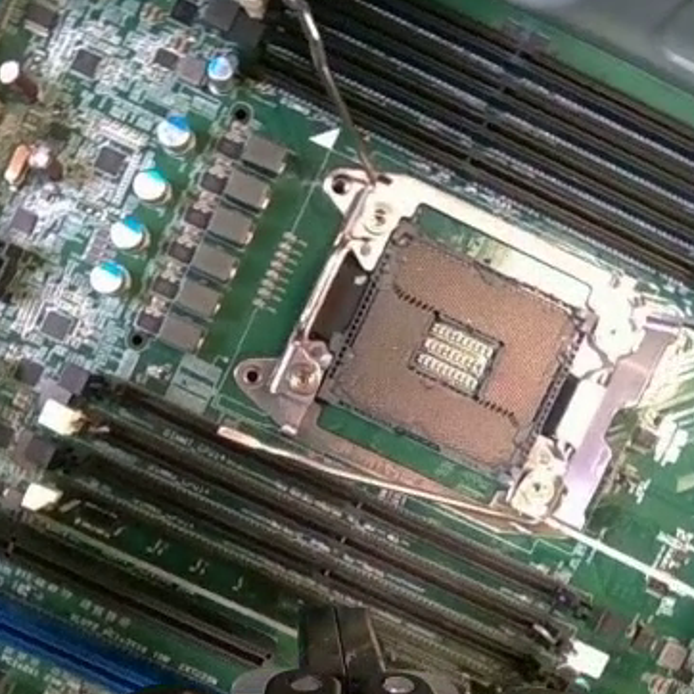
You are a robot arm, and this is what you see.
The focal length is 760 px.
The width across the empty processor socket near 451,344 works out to 59 millimetres.
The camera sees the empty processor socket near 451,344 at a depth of 204 millimetres.
